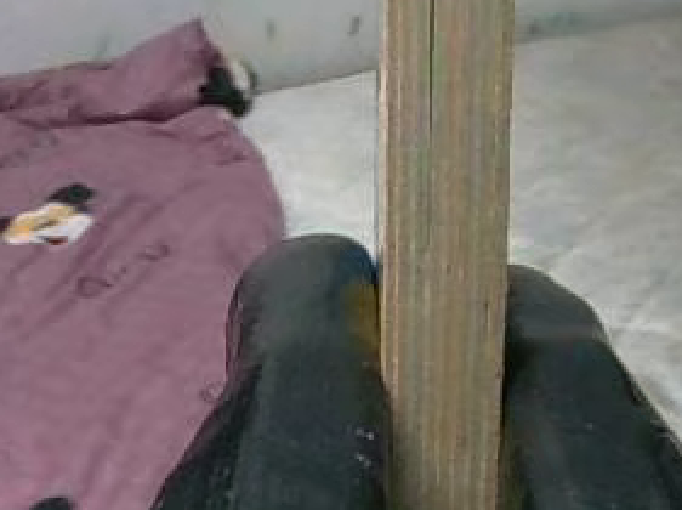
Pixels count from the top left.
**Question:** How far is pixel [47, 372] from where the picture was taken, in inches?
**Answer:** It's roughly 30.6 inches from the lens.

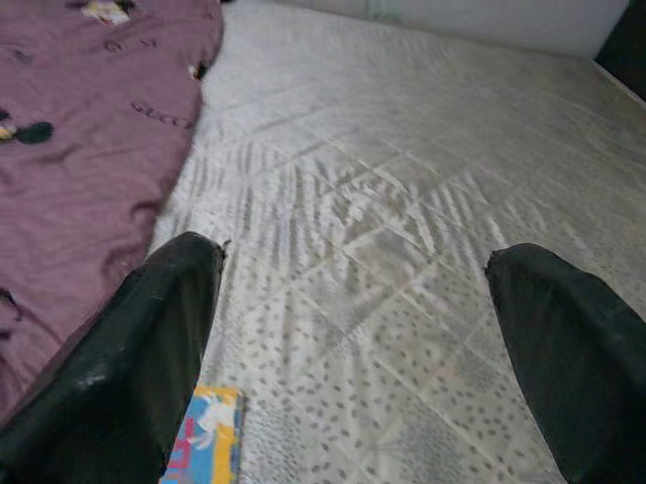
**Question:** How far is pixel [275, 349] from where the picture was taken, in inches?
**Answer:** It's roughly 17.3 inches from the lens.

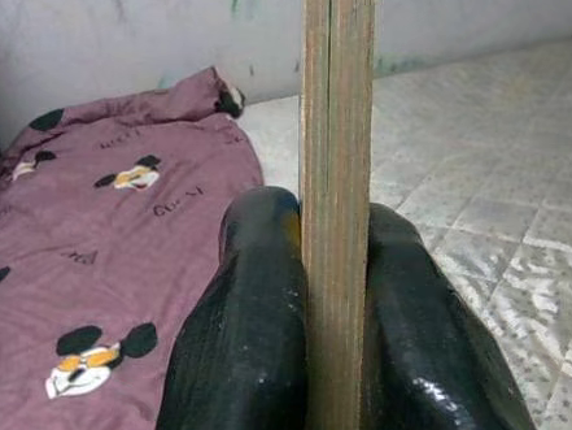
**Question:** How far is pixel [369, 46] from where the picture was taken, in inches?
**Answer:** It's roughly 2.9 inches from the lens.

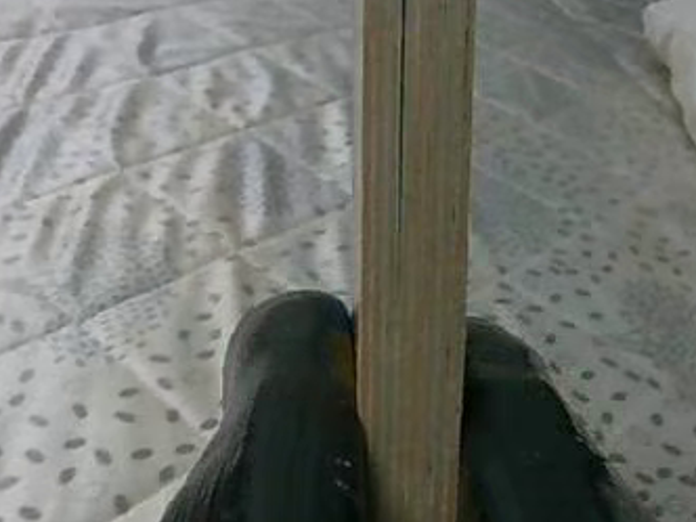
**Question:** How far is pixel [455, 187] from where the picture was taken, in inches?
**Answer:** It's roughly 2.7 inches from the lens.

